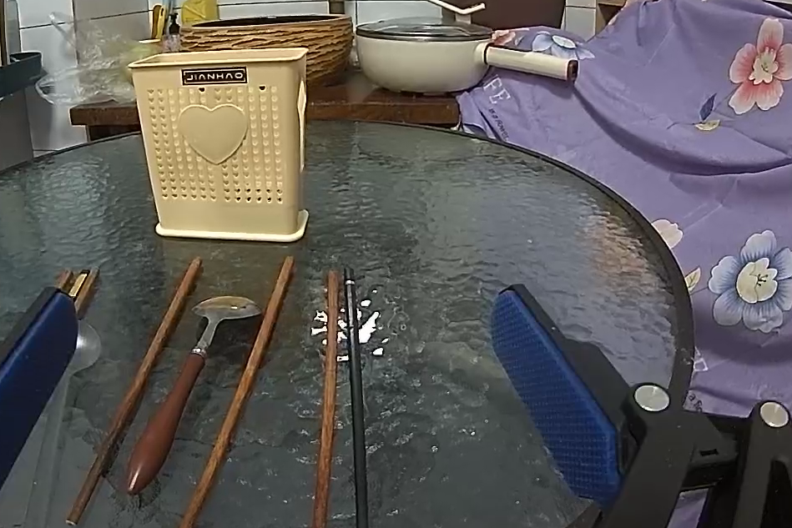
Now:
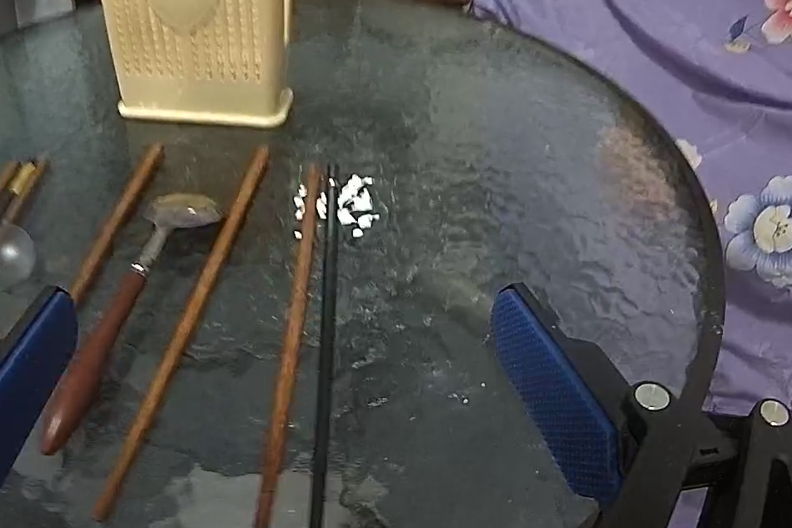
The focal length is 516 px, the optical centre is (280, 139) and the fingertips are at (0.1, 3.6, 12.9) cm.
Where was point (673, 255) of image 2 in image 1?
[644, 311]
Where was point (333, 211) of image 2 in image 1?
[351, 304]
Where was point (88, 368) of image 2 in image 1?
[162, 427]
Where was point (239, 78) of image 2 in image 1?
[264, 201]
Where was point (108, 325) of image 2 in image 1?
[175, 397]
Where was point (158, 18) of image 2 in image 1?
[193, 150]
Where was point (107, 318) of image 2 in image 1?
[173, 392]
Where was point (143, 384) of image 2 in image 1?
[210, 440]
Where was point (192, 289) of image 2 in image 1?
[241, 367]
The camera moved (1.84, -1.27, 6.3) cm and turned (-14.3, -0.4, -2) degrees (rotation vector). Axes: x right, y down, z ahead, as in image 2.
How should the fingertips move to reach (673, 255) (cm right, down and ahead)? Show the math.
Match in image 1: (644, 311)
Lens distortion: too large to triangulate
Estimated depth ≈ 23.8 cm
Right of the camera ≈ 23.7 cm
Down from the camera ≈ 7.0 cm
From the fingertips = (right, down, depth) - fingertips = (23.7, 7.0, 23.8) - (0.1, 3.6, 12.9) = (23.6, 3.4, 10.9) cm
Would closing now pinch that exact spot? no
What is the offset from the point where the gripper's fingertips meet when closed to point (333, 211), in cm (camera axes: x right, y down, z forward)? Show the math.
Match in image 1: (351, 304)
Lens distortion: too large to triangulate
Estimated depth ≈ 29.4 cm
Right of the camera = (x - centre x) * depth / focal length = (333 - 280) * 29.4 / 516 = 3.0 cm
Down from the camera = (y - centre y) * depth / focal length = (211 - 139) * 29.4 / 516 = 4.1 cm
From the fingertips = (right, down, depth) - fingertips = (3.0, 4.1, 29.4) - (0.1, 3.6, 12.9) = (2.9, 0.5, 16.5) cm
Would closing now pinch that exact spot? no
